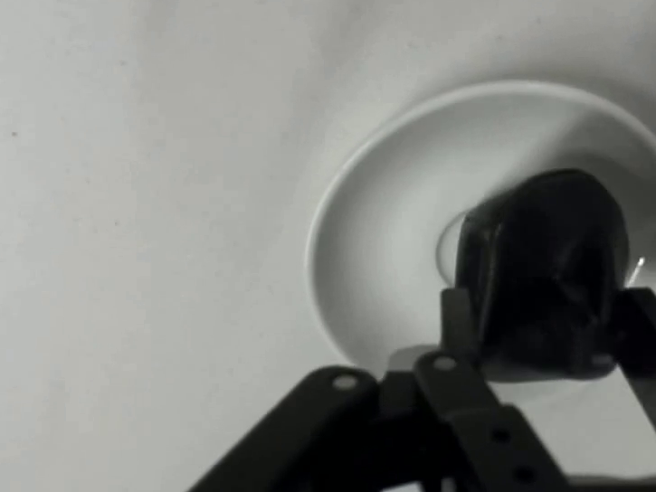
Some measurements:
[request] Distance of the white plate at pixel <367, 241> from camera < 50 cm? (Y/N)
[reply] Y
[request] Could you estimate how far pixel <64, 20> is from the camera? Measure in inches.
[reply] I'd say 7.4 in.
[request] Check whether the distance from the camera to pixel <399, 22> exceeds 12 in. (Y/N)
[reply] N
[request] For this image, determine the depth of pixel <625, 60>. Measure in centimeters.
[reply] It's 18.4 cm away.
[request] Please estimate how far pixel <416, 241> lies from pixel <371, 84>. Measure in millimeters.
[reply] It comes to 52 mm.
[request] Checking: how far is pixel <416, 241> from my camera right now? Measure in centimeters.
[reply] Pixel <416, 241> sits about 21.2 cm away.
